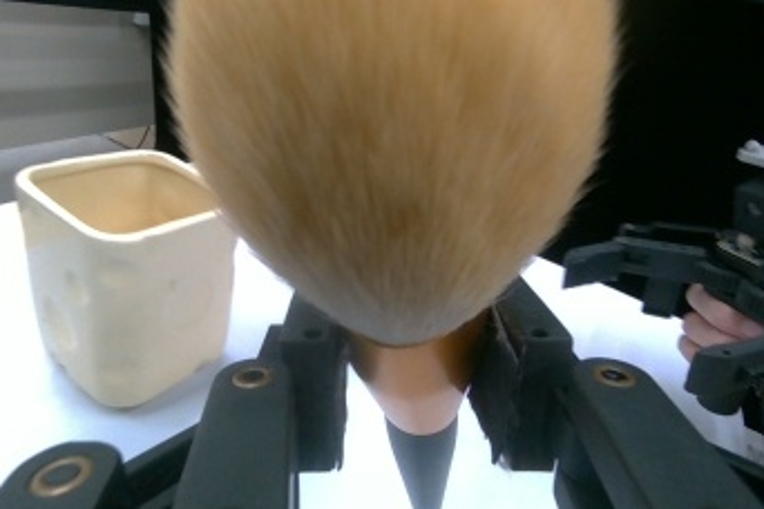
> Suppose the planner mirrors the frame horizontally. Which side, left or right, holds the cream square cup?
right
> Between saying the cream square cup is on the photo's right and saying it is on the photo's left, which is accurate, the second or the first?
the second
